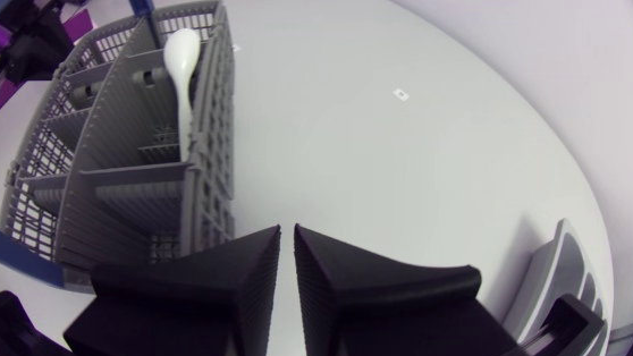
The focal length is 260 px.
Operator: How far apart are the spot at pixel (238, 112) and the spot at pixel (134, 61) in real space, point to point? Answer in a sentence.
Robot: The segment joining the spot at pixel (238, 112) and the spot at pixel (134, 61) has a length of 13.1 centimetres.
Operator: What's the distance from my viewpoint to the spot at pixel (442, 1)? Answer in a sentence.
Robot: From where the picture was taken, the spot at pixel (442, 1) is about 38.1 centimetres away.
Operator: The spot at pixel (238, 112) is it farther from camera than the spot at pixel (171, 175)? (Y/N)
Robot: Y
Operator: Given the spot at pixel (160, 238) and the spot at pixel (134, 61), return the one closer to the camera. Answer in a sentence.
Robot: When the spot at pixel (160, 238) and the spot at pixel (134, 61) are compared by distance to the camera, the closer is the spot at pixel (134, 61).
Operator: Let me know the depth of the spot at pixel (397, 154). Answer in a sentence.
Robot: In camera coordinates, the spot at pixel (397, 154) has a depth of 26.2 centimetres.
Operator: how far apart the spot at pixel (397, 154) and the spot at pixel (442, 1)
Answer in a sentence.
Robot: Between the spot at pixel (397, 154) and the spot at pixel (442, 1), the distance is 38.5 centimetres.
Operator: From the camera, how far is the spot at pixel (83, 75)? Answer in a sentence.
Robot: In camera coordinates, the spot at pixel (83, 75) has a depth of 13.5 centimetres.
